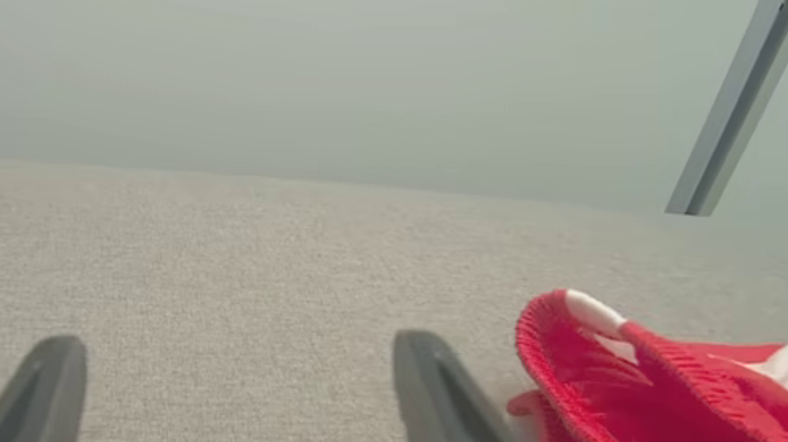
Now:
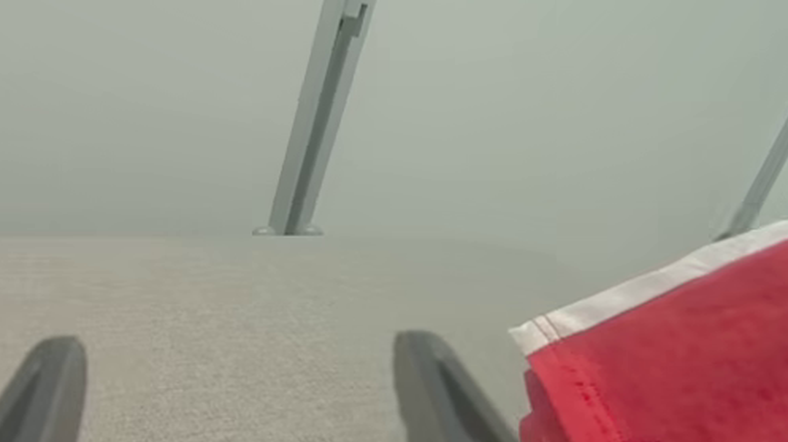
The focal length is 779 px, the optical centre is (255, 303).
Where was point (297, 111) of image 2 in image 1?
[719, 93]
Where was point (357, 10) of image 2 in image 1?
out of view
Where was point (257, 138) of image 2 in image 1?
[671, 119]
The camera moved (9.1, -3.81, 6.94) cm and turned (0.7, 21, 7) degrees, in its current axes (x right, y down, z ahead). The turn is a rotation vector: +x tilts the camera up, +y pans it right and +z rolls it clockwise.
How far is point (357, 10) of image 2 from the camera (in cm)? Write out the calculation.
Same point in image 1: out of view, so can't triangulate
Estimated depth ≈ 83.4 cm
